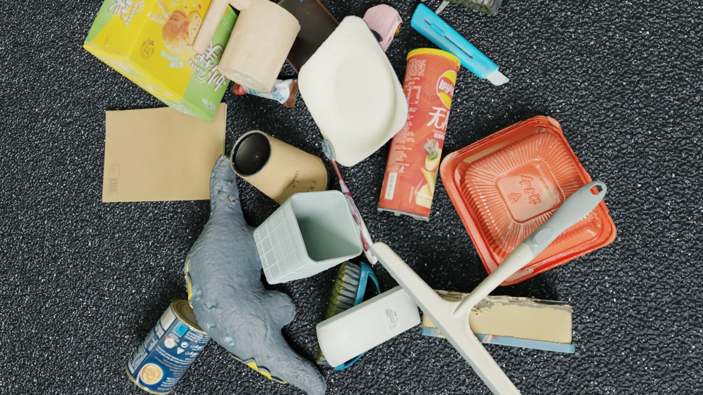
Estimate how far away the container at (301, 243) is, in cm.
64.9
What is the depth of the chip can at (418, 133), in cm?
65.9
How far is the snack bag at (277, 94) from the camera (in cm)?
74.7
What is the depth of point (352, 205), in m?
0.685
